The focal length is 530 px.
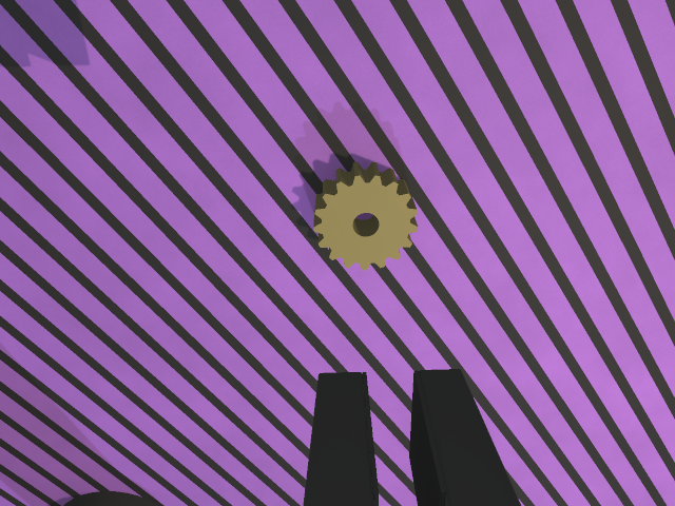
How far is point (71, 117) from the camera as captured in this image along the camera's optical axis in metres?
0.25

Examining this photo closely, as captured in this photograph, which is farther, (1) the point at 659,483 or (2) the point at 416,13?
(1) the point at 659,483

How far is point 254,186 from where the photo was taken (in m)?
0.27

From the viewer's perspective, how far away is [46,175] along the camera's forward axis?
26.2 cm

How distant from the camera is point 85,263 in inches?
11.25

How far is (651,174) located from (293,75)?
0.18m

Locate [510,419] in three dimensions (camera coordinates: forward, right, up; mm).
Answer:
(344, 112, -107)

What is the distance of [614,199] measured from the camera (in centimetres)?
27.3

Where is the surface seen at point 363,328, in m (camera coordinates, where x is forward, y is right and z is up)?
(0.309, 0.015, -0.044)

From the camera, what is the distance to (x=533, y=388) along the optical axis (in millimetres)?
332

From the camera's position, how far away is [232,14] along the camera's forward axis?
9.04 inches

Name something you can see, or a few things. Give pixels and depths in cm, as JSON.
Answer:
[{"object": "gear", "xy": [371, 231], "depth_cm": 26.2}]

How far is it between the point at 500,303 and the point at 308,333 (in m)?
0.11

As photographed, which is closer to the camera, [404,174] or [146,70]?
[146,70]

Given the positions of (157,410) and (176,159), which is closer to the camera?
(176,159)

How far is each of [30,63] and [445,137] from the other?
19.2cm

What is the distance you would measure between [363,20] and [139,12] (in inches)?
3.78

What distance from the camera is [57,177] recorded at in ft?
0.86
